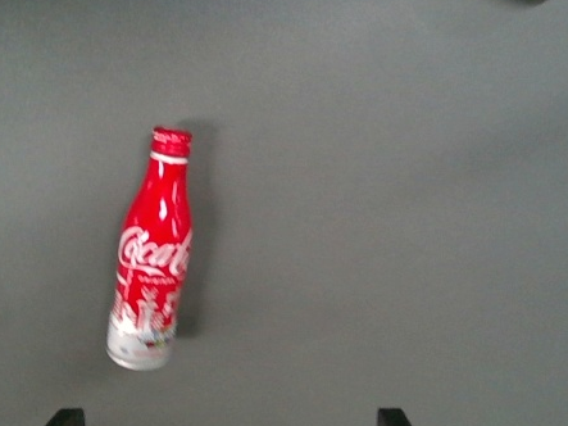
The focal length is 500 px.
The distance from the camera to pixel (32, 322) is 402 mm.
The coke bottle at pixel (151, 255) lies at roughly 343 mm from the camera.
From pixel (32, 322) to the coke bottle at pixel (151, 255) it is 148 mm.
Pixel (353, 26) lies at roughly 372 mm from the camera.
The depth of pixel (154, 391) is 436 mm.
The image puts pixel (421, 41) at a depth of 381 mm.
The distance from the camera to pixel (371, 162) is 402 mm.
